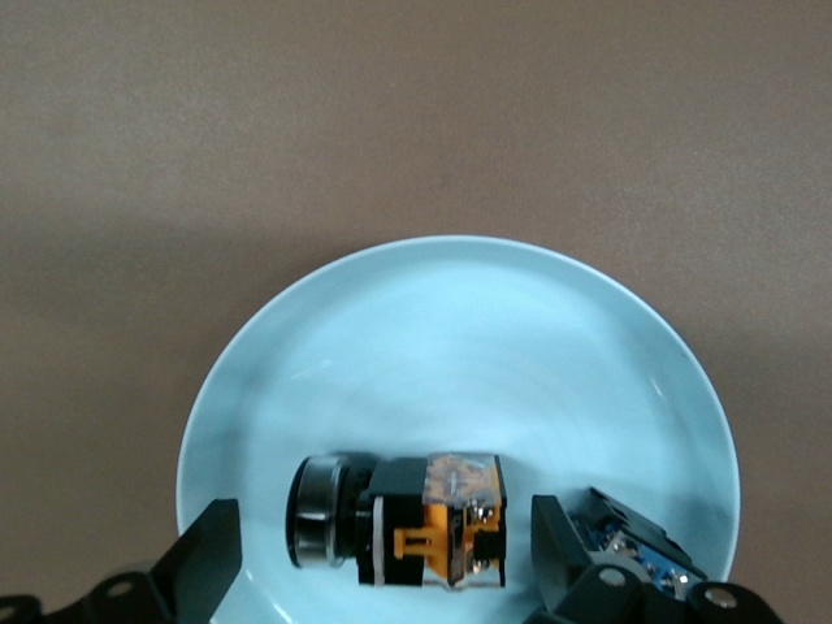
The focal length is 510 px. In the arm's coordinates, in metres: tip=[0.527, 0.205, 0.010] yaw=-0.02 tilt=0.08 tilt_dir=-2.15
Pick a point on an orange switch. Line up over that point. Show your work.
Orange switch: pixel (404, 521)
Where the gripper would land: (388, 508)
Offset right in the picture: about 0.007 m
Offset up in the picture: about 0.005 m (measured parallel to the ground, though from here the point appears below the landing spot)
Picture right, in the arm's axes = (cos(yaw), sin(yaw)) = (cos(-0.02), sin(-0.02)) = (1.000, -0.020)
Picture up, in the arm's axes = (-sin(yaw), cos(yaw)) = (0.020, 1.000)
Move = offset right * picture right + offset up * picture up = 0.007 * (1.000, -0.020) + 0.005 * (0.020, 1.000) = (0.007, 0.005) m
Target = tip + move = (0.527, 0.205) + (0.007, 0.005) = (0.534, 0.210) m
Length of the move = sqrt(0.007^2 + 0.005^2) = 0.009 m
Lined up to begin with (within 0.02 m)? 0.009 < 0.02, so yes
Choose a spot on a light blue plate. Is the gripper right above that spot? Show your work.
Light blue plate: pixel (454, 338)
Where the gripper would land: (388, 508)
Offset right in the picture: about 0.022 m
Offset up in the picture: about 0.052 m
Picture right, in the arm's axes = (cos(yaw), sin(yaw)) = (cos(-0.02), sin(-0.02)) = (1.000, -0.020)
Picture up, in the arm's axes = (-sin(yaw), cos(yaw)) = (0.020, 1.000)
Move = offset right * picture right + offset up * picture up = 0.022 * (1.000, -0.020) + 0.052 * (0.020, 1.000) = (0.023, 0.052) m
Target = tip + move = (0.527, 0.205) + (0.023, 0.052) = (0.550, 0.257) m
Length of the move = sqrt(0.023^2 + 0.052^2) = 0.057 m
Lined up (within 0.02 m)? 0.057 >= 0.02, so no
